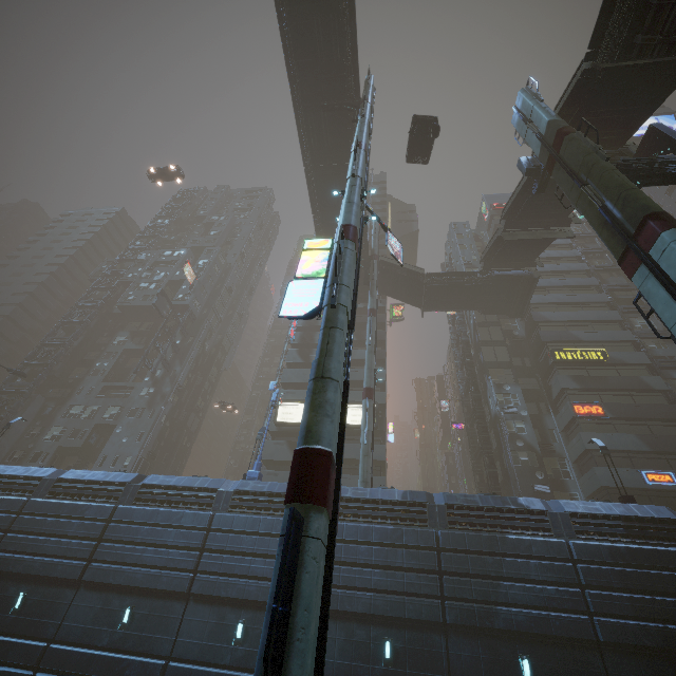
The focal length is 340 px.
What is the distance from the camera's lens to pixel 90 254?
74500 mm

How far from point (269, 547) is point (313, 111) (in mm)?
32747

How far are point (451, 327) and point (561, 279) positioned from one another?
47.5 ft

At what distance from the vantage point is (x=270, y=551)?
1711cm

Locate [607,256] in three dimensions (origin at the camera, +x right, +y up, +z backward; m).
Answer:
(38.40, 11.65, -48.09)

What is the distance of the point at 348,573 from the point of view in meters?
16.2

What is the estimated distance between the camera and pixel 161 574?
17000 millimetres

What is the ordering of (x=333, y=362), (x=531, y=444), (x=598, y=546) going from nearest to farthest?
(x=333, y=362), (x=598, y=546), (x=531, y=444)

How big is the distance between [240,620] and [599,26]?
32.3 meters

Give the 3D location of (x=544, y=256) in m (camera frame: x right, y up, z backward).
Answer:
(27.82, 11.03, -45.53)

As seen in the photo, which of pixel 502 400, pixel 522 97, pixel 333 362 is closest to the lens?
pixel 333 362

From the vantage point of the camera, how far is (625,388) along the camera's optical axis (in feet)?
103

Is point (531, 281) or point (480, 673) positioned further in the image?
point (531, 281)

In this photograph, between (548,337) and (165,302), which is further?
(165,302)

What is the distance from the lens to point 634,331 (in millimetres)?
36844

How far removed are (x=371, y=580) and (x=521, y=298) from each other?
32861 millimetres

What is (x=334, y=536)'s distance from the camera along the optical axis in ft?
22.4

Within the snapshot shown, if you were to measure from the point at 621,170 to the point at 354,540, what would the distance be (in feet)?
71.7

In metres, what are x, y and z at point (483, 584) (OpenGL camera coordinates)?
(6.57, -11.16, -15.29)

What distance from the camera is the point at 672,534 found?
634 inches

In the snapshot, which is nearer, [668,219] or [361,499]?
[668,219]

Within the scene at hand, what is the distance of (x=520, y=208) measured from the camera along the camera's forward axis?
89.1 ft

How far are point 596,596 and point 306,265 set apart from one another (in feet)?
61.2
